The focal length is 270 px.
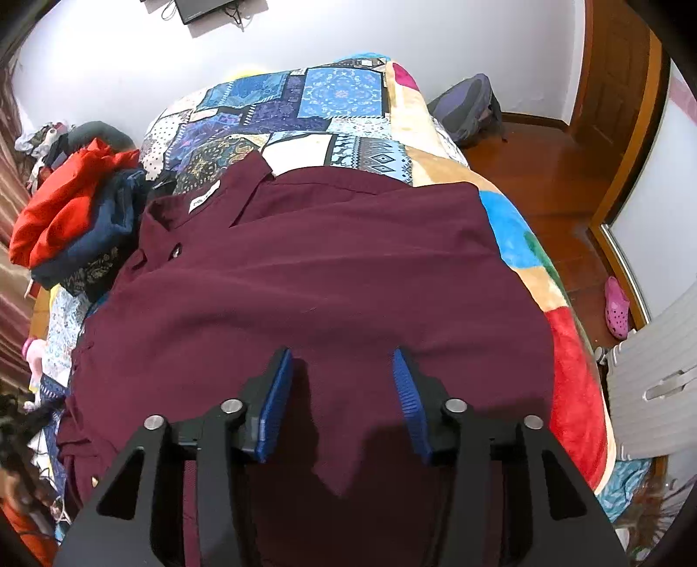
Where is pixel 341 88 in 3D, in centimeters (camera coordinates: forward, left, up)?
(52.2, -0.5, 48.7)

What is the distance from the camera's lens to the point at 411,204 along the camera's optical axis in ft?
0.606

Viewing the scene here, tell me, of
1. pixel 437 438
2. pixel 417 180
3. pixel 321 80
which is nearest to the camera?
pixel 437 438

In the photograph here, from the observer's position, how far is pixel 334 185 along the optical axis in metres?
0.228

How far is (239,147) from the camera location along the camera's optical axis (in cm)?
33.0

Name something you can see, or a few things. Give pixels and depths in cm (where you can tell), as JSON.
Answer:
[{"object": "maroon coat", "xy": [304, 279], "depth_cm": 15.2}, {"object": "bed", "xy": [571, 392]}]

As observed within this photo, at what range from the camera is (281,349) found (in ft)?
0.359

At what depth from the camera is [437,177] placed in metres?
0.247

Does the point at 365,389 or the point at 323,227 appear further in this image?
the point at 323,227

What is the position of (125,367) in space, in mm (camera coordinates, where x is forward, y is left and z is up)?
(133, 145, -53)

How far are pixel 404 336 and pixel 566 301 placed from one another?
0.505 feet

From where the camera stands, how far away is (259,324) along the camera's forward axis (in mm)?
137

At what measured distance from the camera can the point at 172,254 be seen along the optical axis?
0.829 ft

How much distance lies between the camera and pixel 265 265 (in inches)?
6.45

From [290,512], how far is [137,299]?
0.172m

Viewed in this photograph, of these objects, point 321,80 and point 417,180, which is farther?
point 321,80

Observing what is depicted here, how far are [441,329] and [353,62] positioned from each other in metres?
0.741

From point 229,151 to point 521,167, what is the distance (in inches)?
52.88
